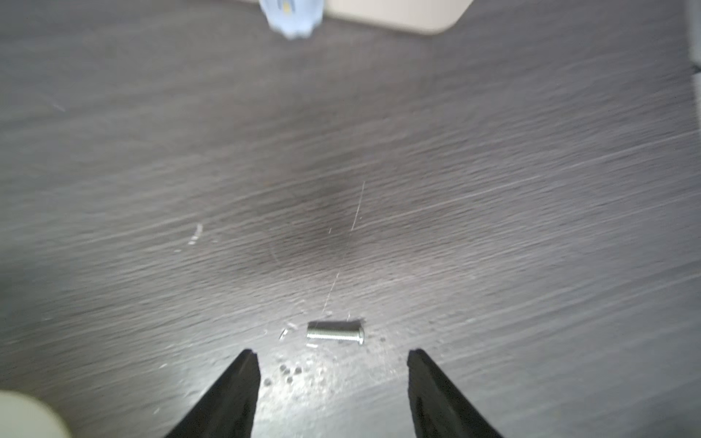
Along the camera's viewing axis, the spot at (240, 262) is 13 centimetres out.
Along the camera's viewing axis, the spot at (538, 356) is 16 centimetres out.
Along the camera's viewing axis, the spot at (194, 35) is 13 centimetres out.
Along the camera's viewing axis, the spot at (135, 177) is 13 centimetres out.
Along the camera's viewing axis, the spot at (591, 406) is 16 centimetres out.
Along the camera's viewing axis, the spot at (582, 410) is 16 centimetres out.
